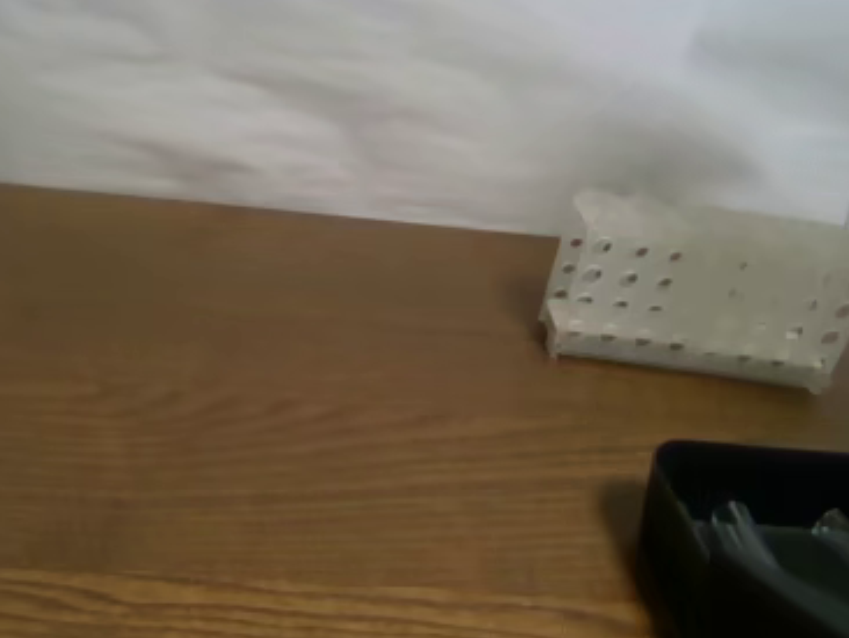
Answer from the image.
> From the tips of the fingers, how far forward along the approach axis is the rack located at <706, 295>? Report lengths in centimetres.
36.1cm
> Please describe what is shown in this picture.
A whitish perforated rack-like object and a black open container holding some clear items rest on a brown wood-grain surface in front of a white backdrop.
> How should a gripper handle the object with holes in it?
It should grasp the object gently by an exposed edge and lift it slowly.
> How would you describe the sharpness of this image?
Soft and somewhat blurry.
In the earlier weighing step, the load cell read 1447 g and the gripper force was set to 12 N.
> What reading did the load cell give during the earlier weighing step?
The load cell read 1447 g.
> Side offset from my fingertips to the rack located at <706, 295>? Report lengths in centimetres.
right by 22.9cm
